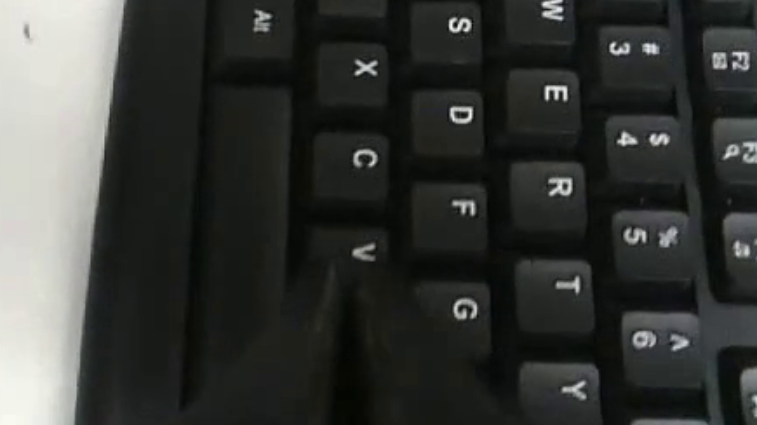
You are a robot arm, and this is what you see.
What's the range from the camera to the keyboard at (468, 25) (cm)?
17.4

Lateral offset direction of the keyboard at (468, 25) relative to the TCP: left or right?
right

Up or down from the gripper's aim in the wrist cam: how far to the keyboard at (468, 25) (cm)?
up: 3.2

